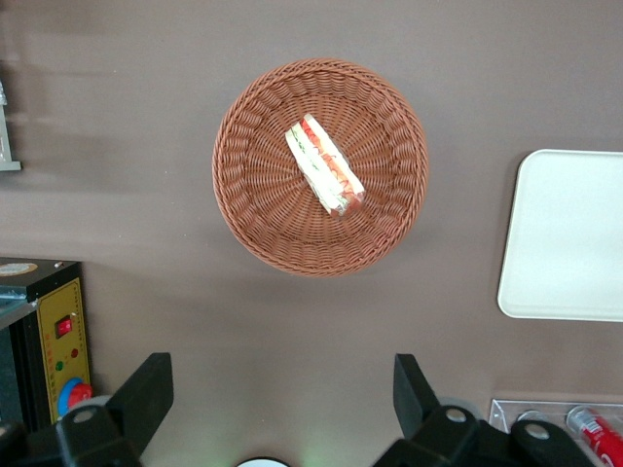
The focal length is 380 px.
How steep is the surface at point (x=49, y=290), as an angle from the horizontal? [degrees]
~89 deg

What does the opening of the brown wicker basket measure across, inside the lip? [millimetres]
~274 millimeters

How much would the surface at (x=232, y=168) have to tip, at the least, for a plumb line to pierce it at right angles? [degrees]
~61 deg

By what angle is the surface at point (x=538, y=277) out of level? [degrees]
~0 deg

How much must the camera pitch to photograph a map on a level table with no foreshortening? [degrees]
~13 deg

